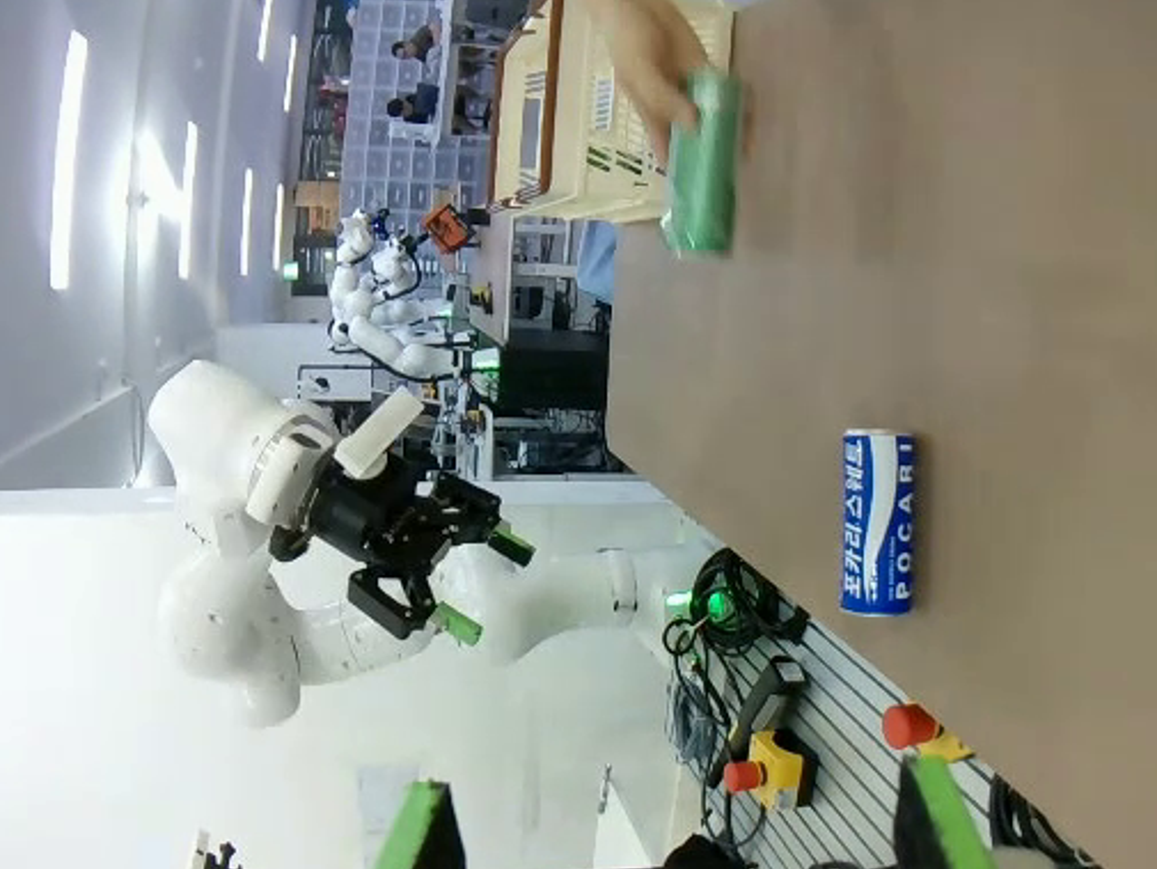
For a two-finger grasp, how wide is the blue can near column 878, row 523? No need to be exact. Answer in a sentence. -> From the image, the width of the blue can near column 878, row 523 is estimated at 0.05 meters.
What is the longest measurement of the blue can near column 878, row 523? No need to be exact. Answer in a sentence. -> Taking its longest dimension, the blue can near column 878, row 523 measures about 0.13 meters.
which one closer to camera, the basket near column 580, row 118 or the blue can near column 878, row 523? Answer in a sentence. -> Looking at the basket near column 580, row 118 and the blue can near column 878, row 523, the camera sits closer to the blue can.
